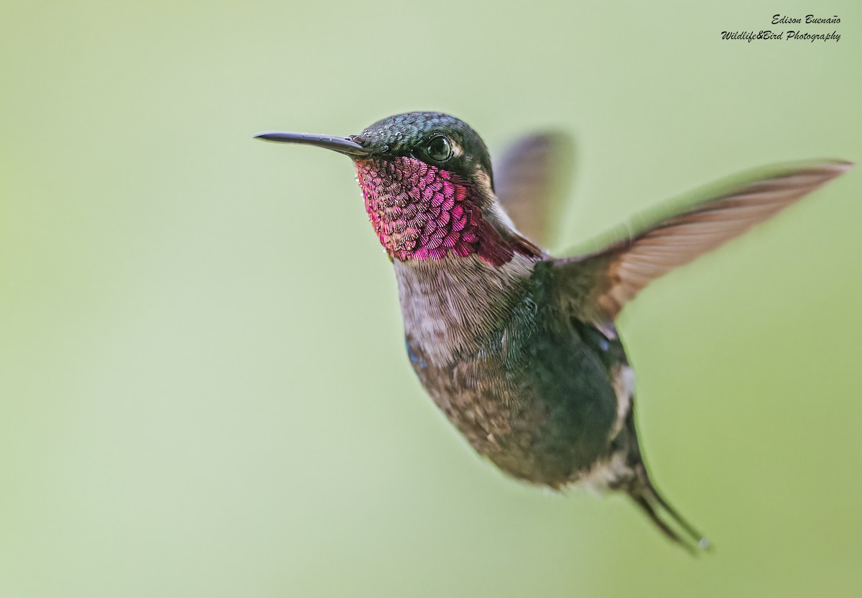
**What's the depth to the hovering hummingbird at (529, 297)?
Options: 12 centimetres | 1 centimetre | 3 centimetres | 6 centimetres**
12 centimetres

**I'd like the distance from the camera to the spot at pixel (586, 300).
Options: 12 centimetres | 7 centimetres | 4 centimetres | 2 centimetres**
12 centimetres

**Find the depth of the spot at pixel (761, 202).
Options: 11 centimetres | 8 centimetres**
11 centimetres

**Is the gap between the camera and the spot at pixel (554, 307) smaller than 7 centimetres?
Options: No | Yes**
No

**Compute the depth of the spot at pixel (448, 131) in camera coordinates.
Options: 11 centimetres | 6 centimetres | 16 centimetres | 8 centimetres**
11 centimetres

